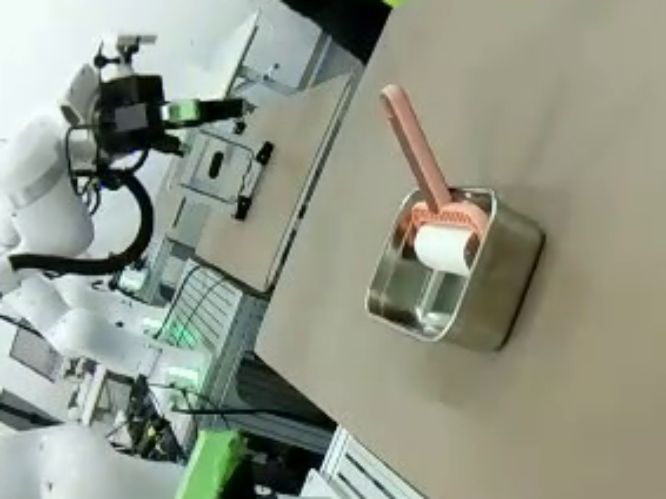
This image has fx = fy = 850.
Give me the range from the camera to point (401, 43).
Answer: Relative to the camera, point (401, 43) sits at a depth of 118 centimetres.
